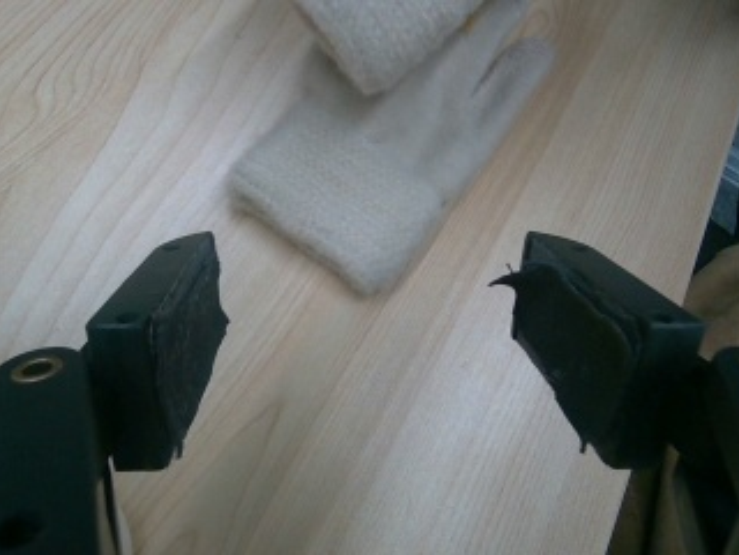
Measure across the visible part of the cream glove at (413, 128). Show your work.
True span ≈ 9.6 cm
Edge pixels: (312, 55), (475, 173)
Span in the image = √((475 − 312)² + (173 − 55)²) = 201 px
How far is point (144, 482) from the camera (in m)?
0.16
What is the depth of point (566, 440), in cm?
18.9
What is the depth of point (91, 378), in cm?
7.3
